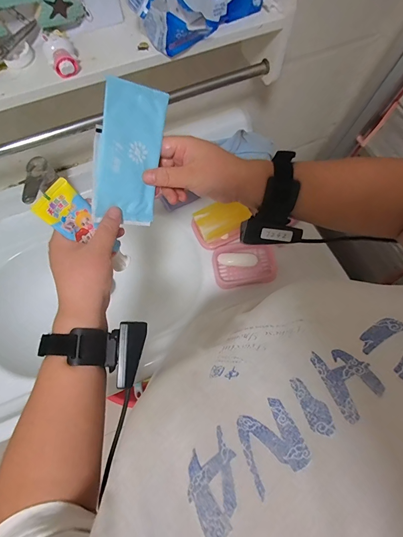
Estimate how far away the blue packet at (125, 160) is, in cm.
32.7
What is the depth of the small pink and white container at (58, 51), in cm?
39.4
